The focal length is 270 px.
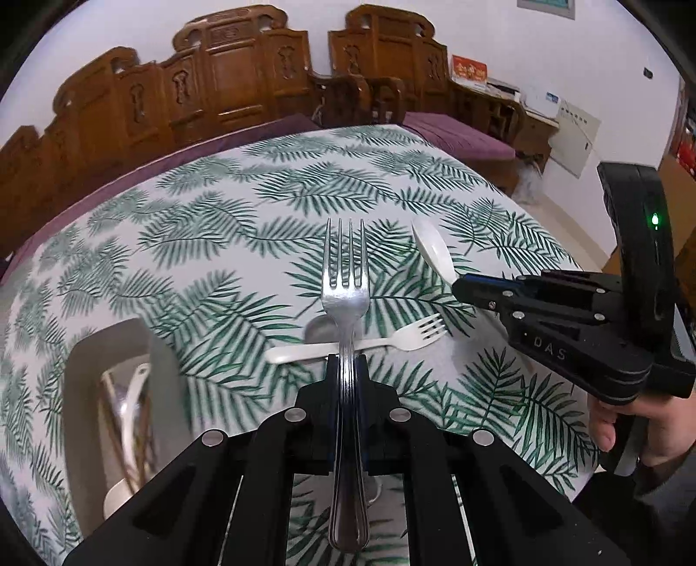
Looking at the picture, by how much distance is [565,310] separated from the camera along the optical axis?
11.1 cm

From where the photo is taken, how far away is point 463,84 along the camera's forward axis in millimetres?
1091

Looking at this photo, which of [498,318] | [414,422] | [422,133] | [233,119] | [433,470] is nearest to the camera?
[433,470]

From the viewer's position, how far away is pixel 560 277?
15.2 centimetres

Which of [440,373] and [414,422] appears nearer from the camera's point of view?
[414,422]

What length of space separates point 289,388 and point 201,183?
0.42 m

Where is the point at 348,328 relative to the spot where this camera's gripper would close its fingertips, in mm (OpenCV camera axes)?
(0, -18, 9)

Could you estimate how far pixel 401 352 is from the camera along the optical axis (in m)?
0.23

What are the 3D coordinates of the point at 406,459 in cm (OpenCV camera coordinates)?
(1.7, 4.8, 6.7)

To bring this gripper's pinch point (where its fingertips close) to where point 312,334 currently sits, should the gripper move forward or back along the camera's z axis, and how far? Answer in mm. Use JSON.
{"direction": "forward", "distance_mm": 105}

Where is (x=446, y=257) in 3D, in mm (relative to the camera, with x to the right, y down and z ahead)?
(78, -31, 200)

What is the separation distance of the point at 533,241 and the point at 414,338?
10.91 inches

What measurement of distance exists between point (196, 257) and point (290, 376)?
0.658 feet

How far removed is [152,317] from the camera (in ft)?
0.79

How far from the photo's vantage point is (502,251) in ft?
1.03

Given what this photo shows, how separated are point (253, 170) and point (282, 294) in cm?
31.1

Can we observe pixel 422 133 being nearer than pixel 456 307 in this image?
No

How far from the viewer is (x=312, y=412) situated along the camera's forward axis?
3.45 inches

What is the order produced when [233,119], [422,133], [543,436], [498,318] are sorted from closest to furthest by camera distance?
[543,436], [498,318], [422,133], [233,119]

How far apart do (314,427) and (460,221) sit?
350mm

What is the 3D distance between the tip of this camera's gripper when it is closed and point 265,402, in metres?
0.11

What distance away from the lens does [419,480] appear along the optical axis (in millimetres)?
55

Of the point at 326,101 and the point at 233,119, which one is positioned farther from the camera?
the point at 233,119

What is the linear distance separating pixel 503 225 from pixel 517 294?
0.876 ft

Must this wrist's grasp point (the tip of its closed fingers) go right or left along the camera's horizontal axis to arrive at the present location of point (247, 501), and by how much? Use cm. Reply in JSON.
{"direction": "left", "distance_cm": 2.3}

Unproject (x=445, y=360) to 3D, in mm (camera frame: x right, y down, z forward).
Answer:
(86, 57, 221)

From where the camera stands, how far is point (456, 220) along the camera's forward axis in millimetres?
349
